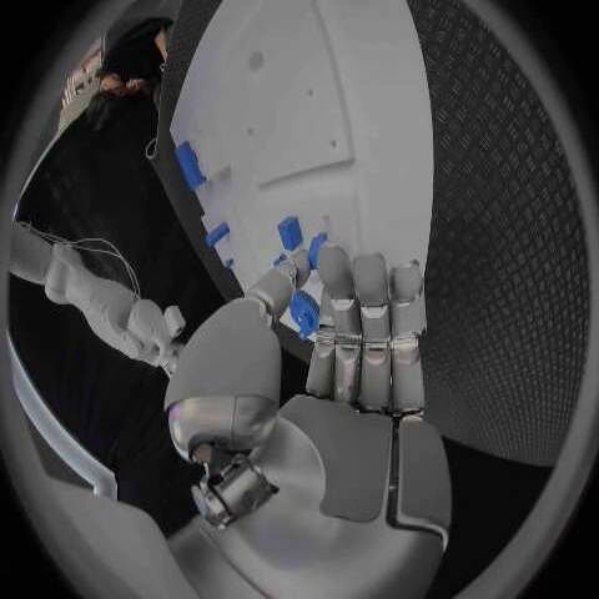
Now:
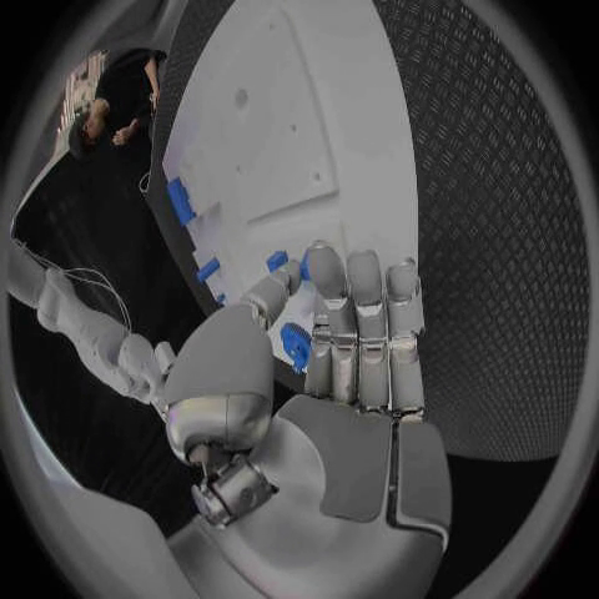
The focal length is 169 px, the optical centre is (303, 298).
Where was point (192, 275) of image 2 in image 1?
[201, 239]
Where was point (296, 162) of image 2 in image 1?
[312, 128]
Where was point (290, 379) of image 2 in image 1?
[296, 347]
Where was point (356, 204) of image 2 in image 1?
[371, 174]
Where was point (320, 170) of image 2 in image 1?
[336, 137]
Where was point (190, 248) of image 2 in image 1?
[199, 213]
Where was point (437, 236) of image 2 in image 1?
[450, 216]
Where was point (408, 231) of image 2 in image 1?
[422, 207]
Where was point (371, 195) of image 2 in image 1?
[386, 167]
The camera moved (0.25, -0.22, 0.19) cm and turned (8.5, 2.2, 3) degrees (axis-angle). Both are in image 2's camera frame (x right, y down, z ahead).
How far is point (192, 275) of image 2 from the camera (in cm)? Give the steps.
Match in image 1: (201, 239)
Lens distortion: too large to triangulate
Depth by eye: about 46.2 cm
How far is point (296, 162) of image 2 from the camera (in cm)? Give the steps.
Match in image 1: (312, 128)
Lens distortion: too large to triangulate
Depth by eye: about 10.5 cm
